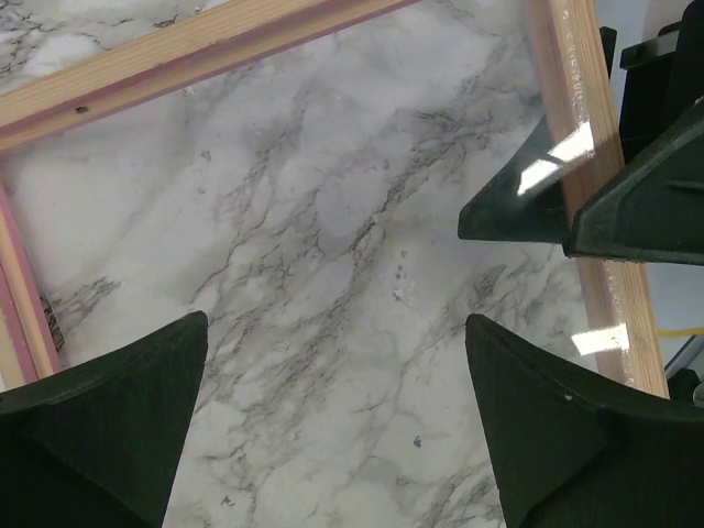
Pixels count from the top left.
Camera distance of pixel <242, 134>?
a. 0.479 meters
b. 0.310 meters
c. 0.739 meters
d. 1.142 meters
b. 0.310 meters
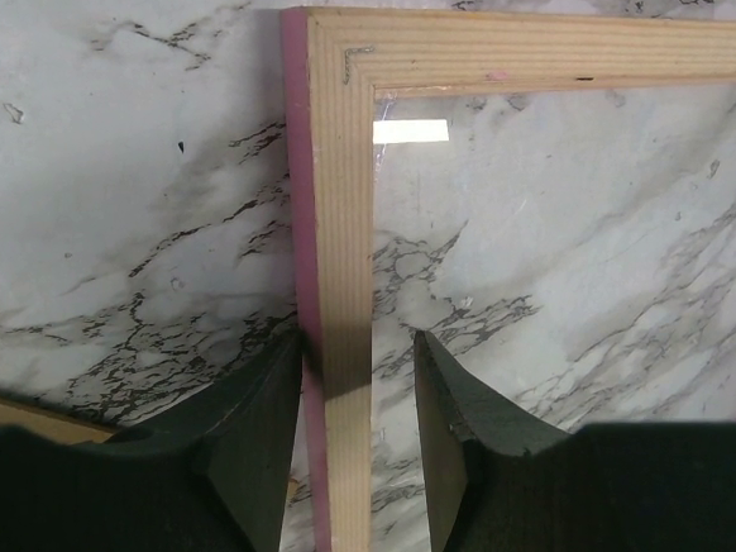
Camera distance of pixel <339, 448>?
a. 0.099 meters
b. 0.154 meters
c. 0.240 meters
b. 0.154 meters
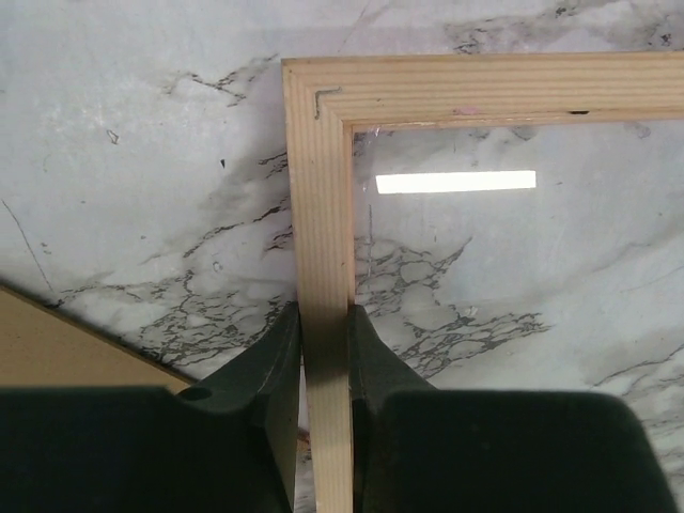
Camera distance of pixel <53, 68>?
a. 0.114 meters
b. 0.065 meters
a. 0.114 meters
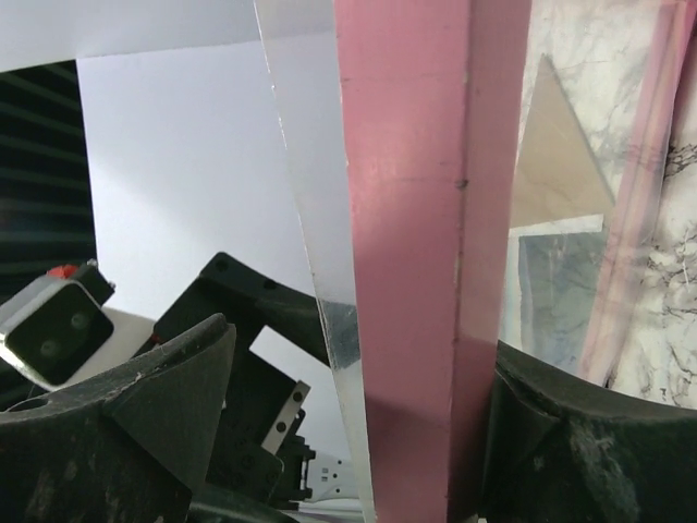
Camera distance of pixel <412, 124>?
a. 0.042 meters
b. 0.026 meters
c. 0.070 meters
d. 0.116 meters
c. 0.070 meters
